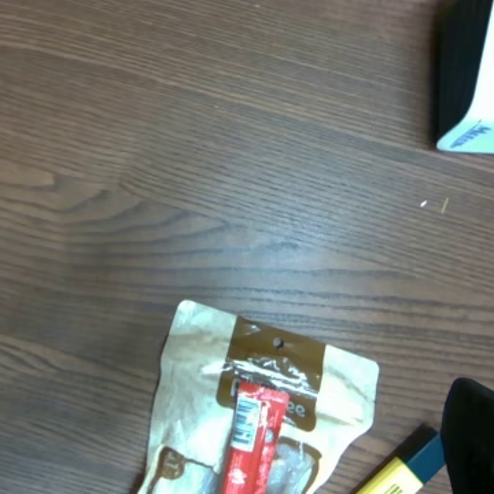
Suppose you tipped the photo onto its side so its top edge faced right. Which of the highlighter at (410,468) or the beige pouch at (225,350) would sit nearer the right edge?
the beige pouch

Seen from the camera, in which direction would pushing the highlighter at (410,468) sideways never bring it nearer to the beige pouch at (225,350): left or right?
right

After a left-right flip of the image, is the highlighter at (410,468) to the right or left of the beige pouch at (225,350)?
left

